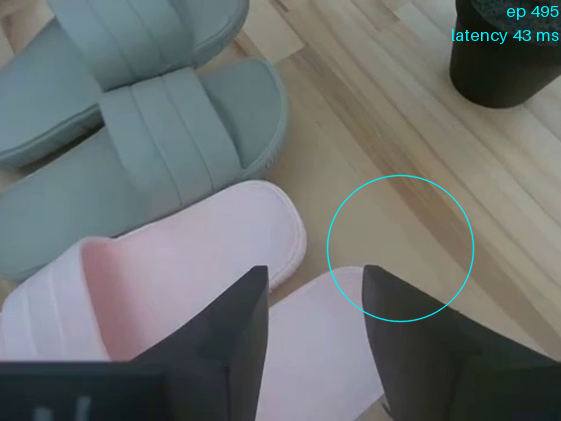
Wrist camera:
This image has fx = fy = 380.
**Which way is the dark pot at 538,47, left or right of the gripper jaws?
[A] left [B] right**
B

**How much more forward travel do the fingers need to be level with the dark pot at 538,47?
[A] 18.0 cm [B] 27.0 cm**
A

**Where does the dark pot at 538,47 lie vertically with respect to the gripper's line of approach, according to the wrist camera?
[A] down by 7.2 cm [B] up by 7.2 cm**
B

